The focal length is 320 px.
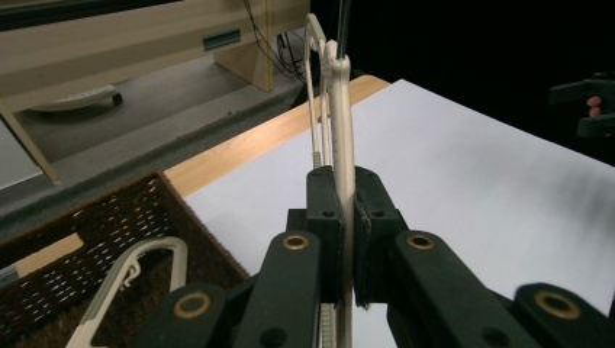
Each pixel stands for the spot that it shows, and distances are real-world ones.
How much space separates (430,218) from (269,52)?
1523mm

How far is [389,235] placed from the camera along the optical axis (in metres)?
0.078

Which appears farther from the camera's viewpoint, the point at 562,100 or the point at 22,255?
the point at 562,100

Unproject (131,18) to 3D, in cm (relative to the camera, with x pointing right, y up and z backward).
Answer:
(-68.1, 60.2, -120.2)

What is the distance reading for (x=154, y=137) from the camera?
1.517m

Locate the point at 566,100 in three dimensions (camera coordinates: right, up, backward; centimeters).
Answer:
(37.3, 10.6, -45.0)

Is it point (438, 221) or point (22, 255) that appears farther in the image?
point (438, 221)

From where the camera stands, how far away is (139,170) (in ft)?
4.434

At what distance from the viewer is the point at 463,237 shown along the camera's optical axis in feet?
1.430

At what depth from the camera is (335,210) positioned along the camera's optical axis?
0.083 metres

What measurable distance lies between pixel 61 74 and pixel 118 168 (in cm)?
40.8

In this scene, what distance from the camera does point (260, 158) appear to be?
0.537 meters

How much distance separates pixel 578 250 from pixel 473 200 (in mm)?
142

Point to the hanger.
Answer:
[343,144]

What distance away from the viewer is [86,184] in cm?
127.5

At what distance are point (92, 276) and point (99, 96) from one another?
1.597 meters

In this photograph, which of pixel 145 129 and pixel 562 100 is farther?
pixel 145 129

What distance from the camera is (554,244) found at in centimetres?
43.3
